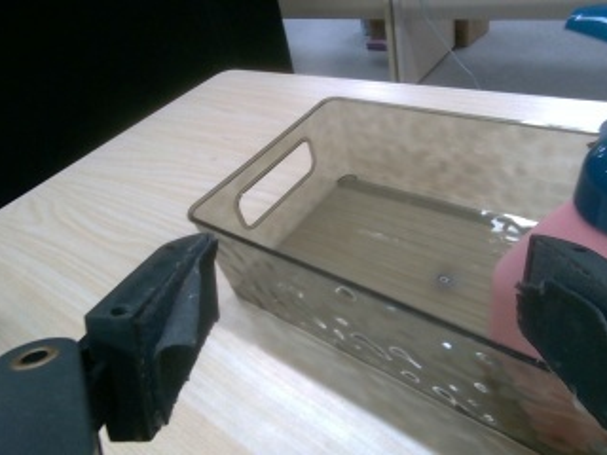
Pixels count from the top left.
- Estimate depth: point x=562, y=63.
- 178.2 cm.
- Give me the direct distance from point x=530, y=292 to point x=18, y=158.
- Best guess: 101.0 cm.
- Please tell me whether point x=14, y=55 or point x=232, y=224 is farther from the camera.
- Point x=14, y=55 lies farther out.
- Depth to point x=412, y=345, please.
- 18.2 cm, roughly.
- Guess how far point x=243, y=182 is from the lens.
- Somewhere near 28.0 cm.
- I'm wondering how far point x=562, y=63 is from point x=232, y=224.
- Close to 207.0 cm.
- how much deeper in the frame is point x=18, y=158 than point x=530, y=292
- Point x=18, y=158 sits 77.5 cm further back.
